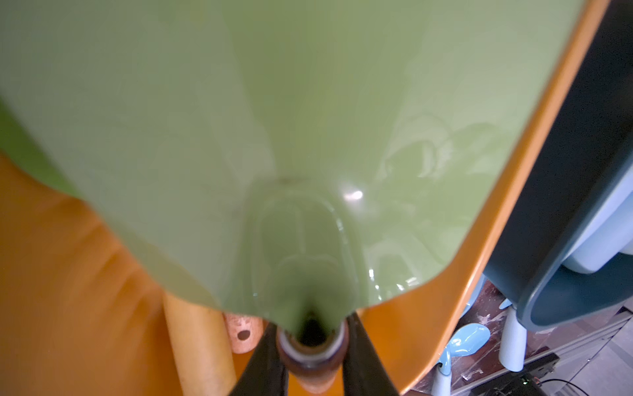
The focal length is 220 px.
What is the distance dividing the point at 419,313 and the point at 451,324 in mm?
18

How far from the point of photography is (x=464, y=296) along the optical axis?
101 mm

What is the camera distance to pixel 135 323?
0.109 m

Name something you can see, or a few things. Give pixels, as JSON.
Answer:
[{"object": "green shovel", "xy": [308, 137]}]

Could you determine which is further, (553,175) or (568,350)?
(568,350)

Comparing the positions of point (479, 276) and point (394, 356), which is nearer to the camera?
point (479, 276)

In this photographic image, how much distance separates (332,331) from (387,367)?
96 millimetres

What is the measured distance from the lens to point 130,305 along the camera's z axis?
0.350 ft

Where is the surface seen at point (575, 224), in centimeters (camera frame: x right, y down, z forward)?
(12.1, 1.2, 10.3)

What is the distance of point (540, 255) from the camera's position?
0.117 m

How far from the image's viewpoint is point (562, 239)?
0.108 metres

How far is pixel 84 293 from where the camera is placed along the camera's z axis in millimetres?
85

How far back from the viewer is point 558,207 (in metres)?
0.108

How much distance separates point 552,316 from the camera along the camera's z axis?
0.522ft

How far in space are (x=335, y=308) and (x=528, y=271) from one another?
0.124 metres

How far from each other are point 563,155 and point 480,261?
0.218ft

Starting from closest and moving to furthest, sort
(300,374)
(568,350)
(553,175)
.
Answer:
(300,374), (553,175), (568,350)

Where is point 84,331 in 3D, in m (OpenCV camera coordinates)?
(-0.087, 0.048, 0.084)
